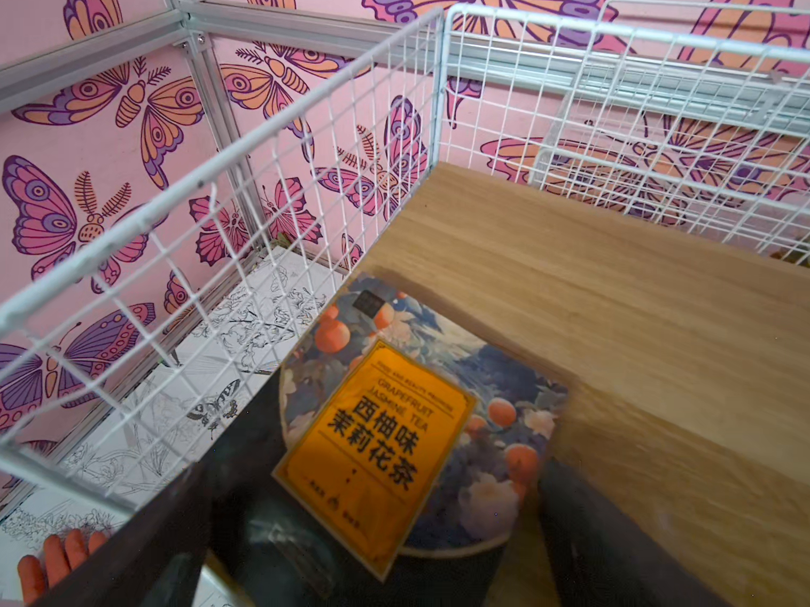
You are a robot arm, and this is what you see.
- Would the gripper still be short of the orange-label tea bag at [387, 426] after advancing 1 inch in the direction it points? Write 1 for yes and 0 for no.
- 0
- how much sideways and how much vertical for the gripper to target the orange-label tea bag at [387, 426]
I need it in inches.
- right 0.1 inches, then up 0.2 inches
